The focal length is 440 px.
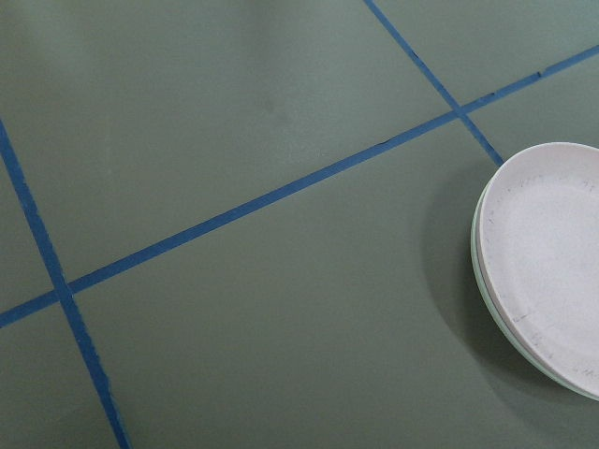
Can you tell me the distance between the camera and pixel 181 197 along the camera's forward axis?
0.365 m

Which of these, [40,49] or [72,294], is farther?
[40,49]

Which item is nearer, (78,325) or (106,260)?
(78,325)

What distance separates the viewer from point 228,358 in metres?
0.322

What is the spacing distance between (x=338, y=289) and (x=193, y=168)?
16.1cm

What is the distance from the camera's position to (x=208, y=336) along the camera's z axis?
0.326 meters

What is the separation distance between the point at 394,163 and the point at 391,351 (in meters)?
0.173

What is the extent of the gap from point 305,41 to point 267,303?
27.7 cm

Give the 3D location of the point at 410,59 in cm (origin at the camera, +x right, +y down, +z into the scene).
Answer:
(11.8, -17.9, 46.5)

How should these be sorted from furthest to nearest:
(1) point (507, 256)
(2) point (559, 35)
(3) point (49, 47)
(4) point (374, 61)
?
(2) point (559, 35) → (4) point (374, 61) → (3) point (49, 47) → (1) point (507, 256)

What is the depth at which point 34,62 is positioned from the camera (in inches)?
15.44

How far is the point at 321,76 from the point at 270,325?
0.253 m

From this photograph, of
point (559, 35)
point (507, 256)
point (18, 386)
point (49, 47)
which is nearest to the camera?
point (18, 386)

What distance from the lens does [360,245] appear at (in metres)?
0.373

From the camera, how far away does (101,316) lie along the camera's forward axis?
1.053 feet

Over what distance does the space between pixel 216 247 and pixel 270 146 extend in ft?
0.355

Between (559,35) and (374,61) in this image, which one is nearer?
(374,61)

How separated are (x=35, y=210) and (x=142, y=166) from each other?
0.089m

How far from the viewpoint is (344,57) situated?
0.452m

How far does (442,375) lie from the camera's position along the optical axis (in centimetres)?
34.1

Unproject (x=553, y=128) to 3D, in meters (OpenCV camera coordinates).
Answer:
(0.268, -0.104, 0.459)

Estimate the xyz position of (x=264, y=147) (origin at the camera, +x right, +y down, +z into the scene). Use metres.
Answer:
(-0.032, -0.073, 0.396)

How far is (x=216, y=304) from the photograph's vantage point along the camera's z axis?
0.336 m
